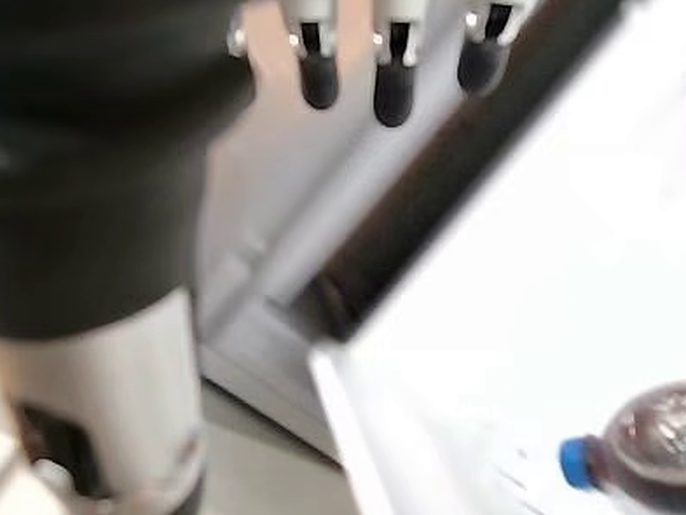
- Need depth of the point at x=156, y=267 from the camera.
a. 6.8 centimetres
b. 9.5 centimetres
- a
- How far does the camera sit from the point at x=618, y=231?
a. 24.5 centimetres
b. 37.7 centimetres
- b
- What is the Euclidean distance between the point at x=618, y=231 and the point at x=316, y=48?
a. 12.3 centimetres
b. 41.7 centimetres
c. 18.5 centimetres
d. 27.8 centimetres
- d
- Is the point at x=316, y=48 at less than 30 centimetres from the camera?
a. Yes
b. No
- a
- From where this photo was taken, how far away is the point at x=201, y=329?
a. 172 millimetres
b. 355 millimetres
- b
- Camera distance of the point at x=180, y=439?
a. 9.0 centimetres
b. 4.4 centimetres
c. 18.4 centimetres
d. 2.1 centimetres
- a
